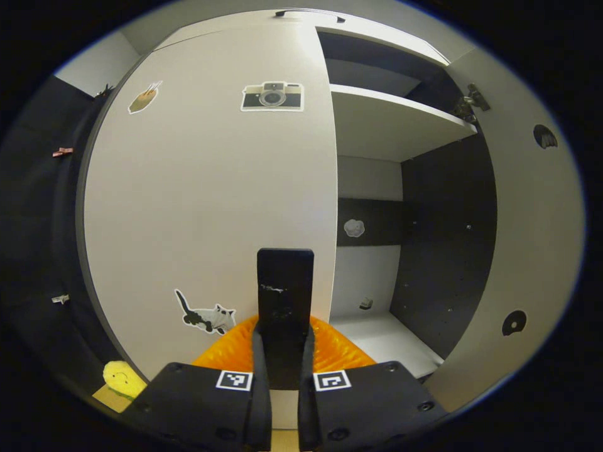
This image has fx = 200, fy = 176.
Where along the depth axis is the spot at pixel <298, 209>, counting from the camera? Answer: 5.6in.
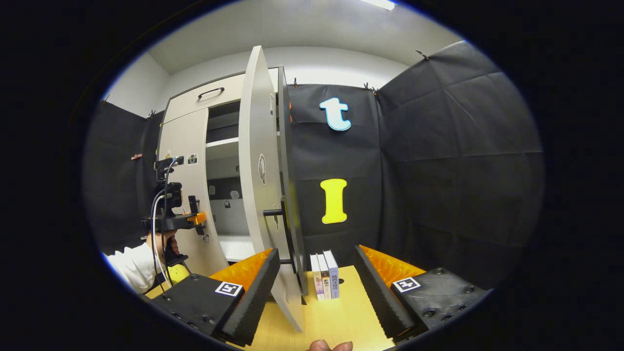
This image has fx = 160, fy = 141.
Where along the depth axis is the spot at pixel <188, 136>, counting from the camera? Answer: 15.2in.
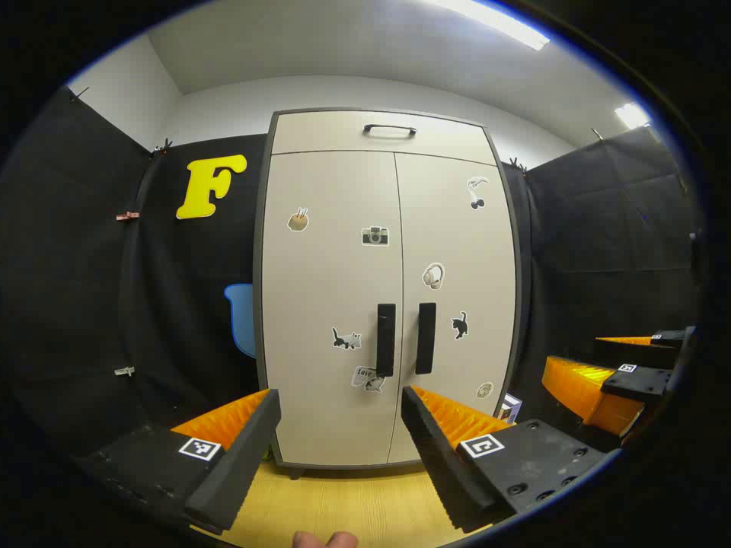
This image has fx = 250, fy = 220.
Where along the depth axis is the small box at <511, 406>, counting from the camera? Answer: 19.9in.
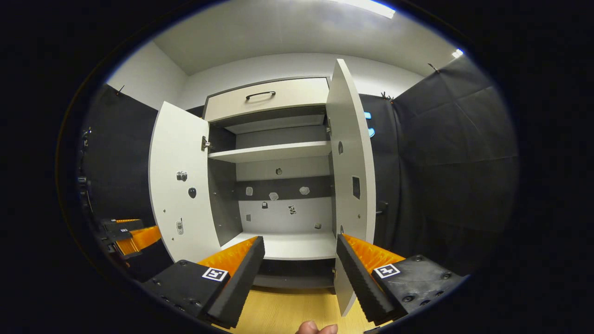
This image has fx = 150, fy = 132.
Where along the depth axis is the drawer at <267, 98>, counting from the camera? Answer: 18.9in.
